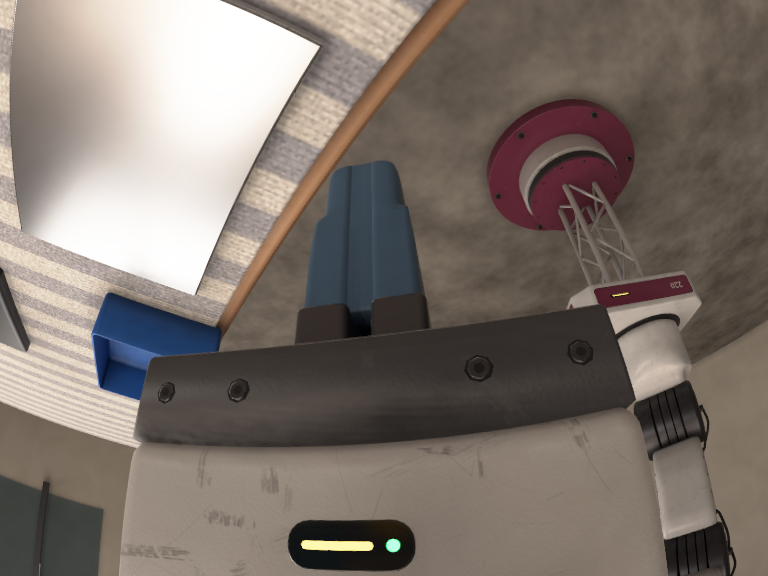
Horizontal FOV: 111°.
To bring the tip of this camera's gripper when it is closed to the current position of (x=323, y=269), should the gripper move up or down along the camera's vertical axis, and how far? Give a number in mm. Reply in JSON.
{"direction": "down", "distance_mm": 22}

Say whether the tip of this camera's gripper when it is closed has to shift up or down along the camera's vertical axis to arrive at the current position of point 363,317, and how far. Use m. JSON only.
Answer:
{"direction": "down", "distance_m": 0.033}

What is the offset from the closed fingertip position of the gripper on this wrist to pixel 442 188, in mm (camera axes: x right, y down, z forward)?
(208, -323, 1221)

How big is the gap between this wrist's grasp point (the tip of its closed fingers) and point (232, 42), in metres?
0.159

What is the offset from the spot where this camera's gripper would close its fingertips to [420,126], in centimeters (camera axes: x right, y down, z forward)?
(11.5, -47.0, 101.5)

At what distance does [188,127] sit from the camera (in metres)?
0.235

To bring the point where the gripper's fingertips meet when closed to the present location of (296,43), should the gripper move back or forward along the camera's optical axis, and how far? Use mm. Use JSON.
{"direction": "forward", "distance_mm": 67}

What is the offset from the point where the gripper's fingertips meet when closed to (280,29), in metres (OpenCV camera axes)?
(-0.056, -0.122, 0.059)

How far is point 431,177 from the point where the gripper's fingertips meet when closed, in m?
1.242

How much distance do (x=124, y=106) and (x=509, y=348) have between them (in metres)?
0.283

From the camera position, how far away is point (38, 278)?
14.64 inches

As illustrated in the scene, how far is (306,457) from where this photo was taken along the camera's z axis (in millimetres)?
58

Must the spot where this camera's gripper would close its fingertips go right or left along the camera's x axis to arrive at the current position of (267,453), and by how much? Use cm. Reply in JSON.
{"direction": "left", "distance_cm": 1.6}

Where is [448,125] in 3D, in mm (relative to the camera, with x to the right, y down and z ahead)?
(199, -501, 1141)

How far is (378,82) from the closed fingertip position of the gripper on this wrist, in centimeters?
15.6

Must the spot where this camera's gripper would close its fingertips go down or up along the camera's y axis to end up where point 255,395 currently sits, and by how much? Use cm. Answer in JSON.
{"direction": "down", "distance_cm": 4.6}

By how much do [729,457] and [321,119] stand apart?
411.0cm

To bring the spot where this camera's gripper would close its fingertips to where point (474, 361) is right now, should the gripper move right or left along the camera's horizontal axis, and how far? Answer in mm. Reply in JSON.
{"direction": "right", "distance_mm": 18}

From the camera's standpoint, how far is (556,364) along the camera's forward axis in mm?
60

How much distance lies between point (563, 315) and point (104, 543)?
4.210m
